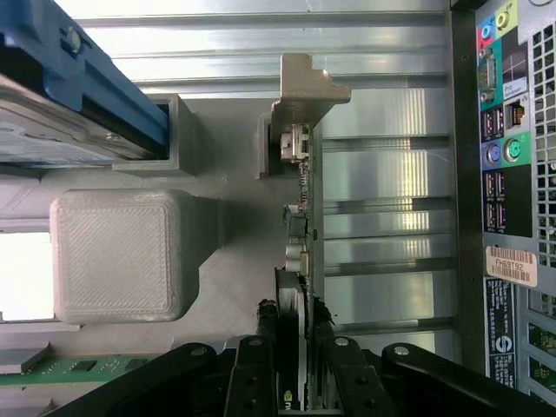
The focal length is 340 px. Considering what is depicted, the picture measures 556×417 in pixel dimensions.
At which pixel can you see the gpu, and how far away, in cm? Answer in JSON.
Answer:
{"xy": [300, 216], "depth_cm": 15.0}

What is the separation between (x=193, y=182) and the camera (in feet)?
0.69

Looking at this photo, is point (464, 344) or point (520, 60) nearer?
point (520, 60)

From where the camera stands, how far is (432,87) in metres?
0.22

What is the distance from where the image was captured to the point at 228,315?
0.21m

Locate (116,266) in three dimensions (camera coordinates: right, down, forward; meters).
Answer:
(-0.033, 0.011, 0.069)

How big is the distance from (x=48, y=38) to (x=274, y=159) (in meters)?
0.13

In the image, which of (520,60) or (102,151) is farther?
(520,60)

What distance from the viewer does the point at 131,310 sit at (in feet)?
0.23

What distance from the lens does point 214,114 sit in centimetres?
20.9

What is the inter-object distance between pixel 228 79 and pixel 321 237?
116 mm

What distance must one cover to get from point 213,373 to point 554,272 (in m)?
0.16

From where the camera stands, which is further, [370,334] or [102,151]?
[370,334]

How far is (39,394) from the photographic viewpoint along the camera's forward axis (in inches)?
8.10

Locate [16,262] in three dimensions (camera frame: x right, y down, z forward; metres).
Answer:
(-0.146, 0.028, 0.189)

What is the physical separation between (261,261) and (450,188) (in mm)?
128

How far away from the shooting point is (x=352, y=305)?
0.22 meters

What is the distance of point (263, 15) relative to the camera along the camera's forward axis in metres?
0.21
